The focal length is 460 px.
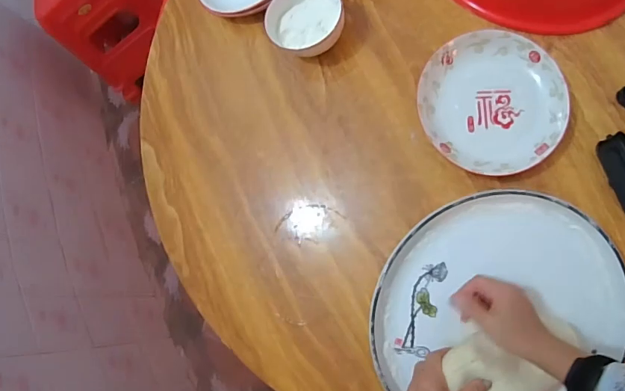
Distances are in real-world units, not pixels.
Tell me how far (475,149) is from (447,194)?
70 millimetres

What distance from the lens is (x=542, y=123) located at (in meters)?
0.56

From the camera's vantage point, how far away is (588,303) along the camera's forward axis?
50.1 centimetres

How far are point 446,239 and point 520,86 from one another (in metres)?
0.23

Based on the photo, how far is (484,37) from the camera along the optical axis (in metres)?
0.57

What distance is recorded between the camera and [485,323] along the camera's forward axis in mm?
464

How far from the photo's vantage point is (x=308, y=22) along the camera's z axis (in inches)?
25.36

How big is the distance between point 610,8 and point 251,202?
2.023 ft

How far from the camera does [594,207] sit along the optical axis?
532 millimetres

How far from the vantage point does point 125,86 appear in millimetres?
1723

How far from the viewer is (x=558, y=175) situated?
55.3 centimetres

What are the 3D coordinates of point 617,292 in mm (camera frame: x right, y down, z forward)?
(378, 126, 476)

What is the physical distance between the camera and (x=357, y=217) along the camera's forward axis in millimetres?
618

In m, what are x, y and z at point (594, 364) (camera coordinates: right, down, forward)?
(0.269, 0.169, 0.366)

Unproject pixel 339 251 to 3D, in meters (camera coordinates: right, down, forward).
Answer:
(0.036, 0.075, 0.621)
